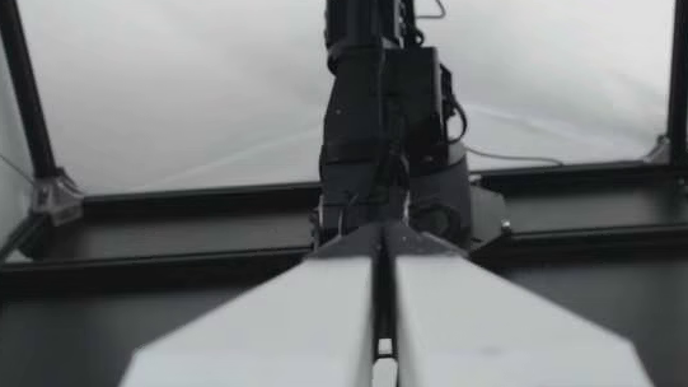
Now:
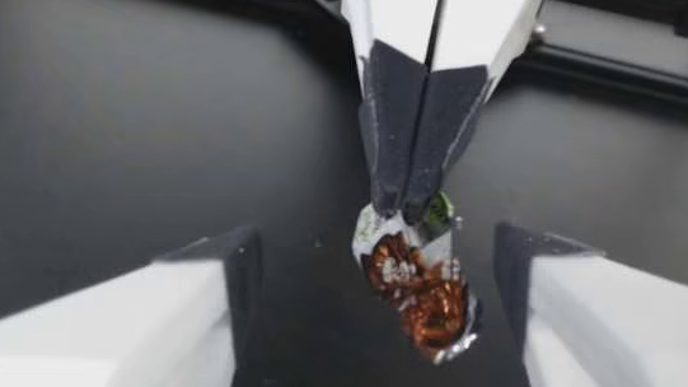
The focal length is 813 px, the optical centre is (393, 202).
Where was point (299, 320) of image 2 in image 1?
out of view
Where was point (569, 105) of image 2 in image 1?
[544, 272]
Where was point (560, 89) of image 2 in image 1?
[535, 263]
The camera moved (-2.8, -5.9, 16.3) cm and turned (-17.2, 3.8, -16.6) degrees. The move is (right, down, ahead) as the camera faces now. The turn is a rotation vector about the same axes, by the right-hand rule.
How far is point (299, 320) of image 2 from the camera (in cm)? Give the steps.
Match in image 1: out of view, so can't triangulate
Depth ≈ 39.0 cm
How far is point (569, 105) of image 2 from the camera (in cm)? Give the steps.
Match in image 1: (544, 272)
Lens distortion: small
Without the rotation = (544, 272) rotated by (17.2, -3.8, 16.6) degrees = (500, 62)
Shift in x = 500 - 569 = -69 px
Pixels from centre = 500 - 393 = 107 px
Depth = (focal length · move right - pixels from centre · move ahead) / shift = (813 · (-2.8) - 107 · 16.3) / (-69) = (-2276.4 - 1744.1) / (-69) = -4020.5 / (-69) = 58.3 cm
